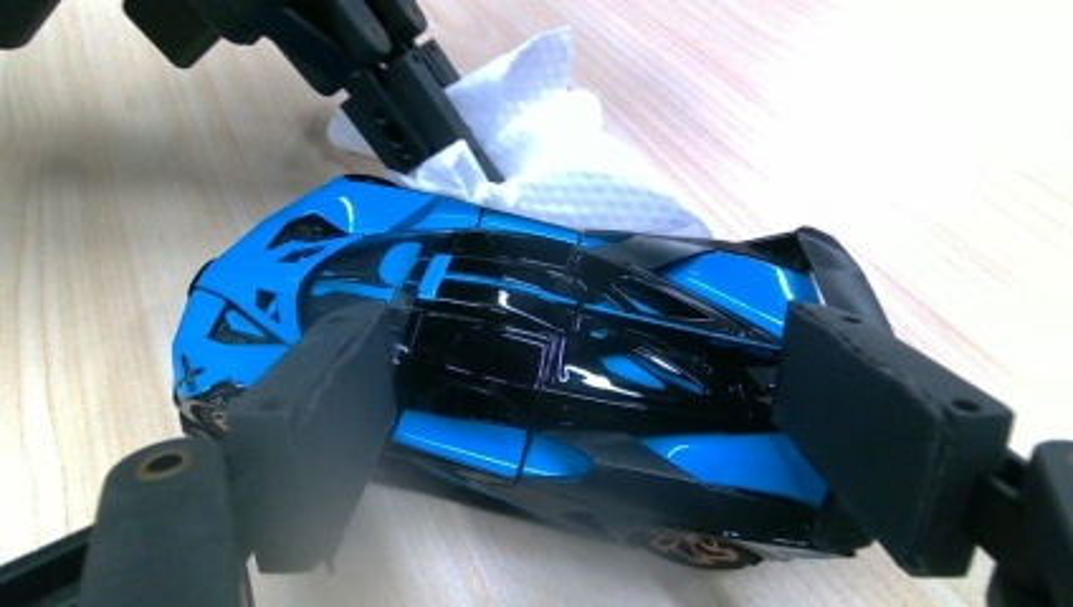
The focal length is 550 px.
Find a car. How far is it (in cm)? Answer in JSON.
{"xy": [585, 340], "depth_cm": 10.2}
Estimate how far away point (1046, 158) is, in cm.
19.3
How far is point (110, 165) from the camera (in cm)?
17.8
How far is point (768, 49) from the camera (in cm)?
23.3
